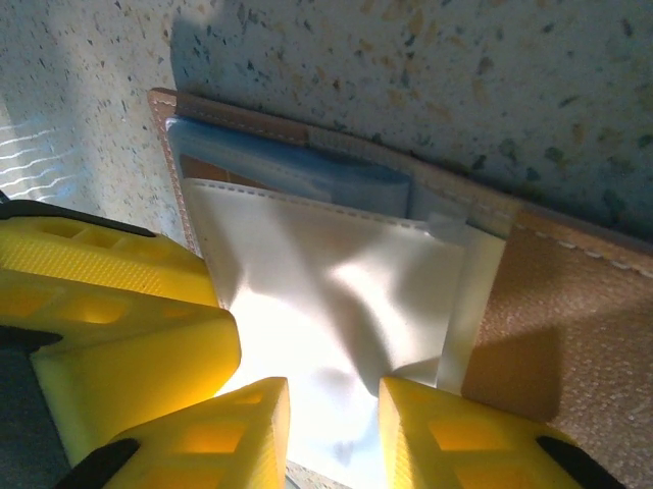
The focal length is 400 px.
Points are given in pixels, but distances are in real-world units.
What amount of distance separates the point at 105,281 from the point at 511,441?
0.096 metres

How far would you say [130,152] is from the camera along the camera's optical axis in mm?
154

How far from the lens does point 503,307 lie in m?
0.064

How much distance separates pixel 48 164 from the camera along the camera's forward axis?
10.05 inches

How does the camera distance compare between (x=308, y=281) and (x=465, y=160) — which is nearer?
(x=465, y=160)

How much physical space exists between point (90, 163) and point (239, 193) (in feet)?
0.489

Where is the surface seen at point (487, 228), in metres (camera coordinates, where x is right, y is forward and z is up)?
(0.024, 0.061, 0.003)

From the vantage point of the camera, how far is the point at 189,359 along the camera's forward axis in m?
0.082

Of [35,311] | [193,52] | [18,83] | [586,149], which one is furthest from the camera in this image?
[18,83]

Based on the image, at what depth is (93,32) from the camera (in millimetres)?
128

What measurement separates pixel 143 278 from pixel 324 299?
0.049 meters

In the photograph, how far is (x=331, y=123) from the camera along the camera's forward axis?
0.256 ft

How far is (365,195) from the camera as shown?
0.225 feet

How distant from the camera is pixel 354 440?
0.113m

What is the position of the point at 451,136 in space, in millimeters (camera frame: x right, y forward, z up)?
(19, 62, 18)

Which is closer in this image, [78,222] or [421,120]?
[421,120]

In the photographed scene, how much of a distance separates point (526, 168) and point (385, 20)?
3.1 centimetres

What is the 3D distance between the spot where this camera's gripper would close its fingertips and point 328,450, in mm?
42

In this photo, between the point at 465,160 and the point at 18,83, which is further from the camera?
the point at 18,83

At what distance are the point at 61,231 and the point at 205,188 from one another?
0.046 metres

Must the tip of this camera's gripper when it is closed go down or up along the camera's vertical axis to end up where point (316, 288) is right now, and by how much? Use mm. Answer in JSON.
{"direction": "up", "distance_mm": 26}

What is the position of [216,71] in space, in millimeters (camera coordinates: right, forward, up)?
(-26, 94, 42)

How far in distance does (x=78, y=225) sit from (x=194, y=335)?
5.5cm

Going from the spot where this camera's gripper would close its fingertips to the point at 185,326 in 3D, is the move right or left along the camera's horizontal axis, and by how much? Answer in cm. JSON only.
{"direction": "left", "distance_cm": 3.0}

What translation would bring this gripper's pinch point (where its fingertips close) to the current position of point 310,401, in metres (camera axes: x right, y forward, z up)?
(-0.006, 0.022, -0.010)

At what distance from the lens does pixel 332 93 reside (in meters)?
0.074

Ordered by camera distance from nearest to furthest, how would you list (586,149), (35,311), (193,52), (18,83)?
(586,149) < (35,311) < (193,52) < (18,83)
